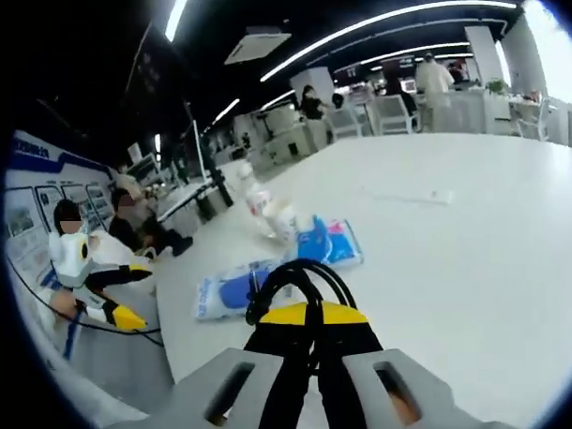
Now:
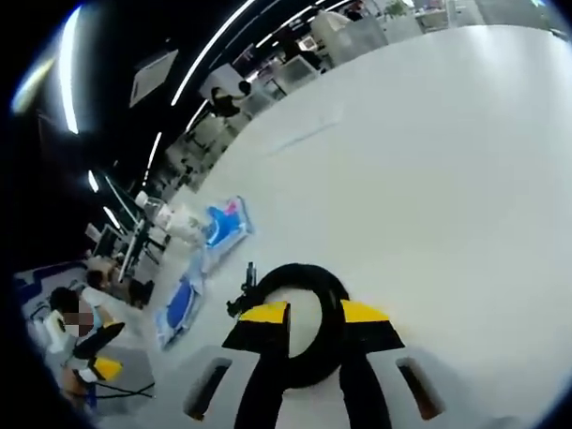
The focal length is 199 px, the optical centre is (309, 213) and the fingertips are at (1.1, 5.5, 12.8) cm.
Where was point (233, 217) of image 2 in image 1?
[341, 240]
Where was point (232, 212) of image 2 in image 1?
[336, 232]
